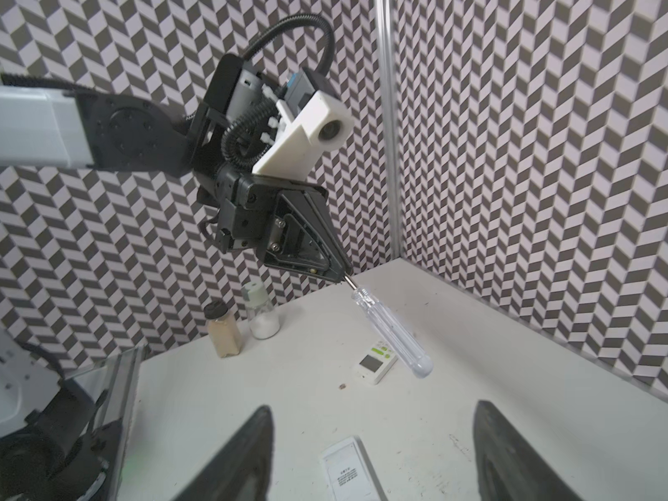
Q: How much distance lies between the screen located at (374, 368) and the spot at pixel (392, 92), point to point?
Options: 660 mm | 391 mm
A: 660 mm
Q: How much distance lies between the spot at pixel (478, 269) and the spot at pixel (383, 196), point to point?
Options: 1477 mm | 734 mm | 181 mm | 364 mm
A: 364 mm
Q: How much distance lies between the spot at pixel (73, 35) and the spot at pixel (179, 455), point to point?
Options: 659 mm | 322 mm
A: 659 mm
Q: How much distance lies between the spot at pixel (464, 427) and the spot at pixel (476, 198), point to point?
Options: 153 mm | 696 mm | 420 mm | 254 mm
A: 420 mm
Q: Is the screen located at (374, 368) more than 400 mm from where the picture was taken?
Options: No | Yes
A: Yes
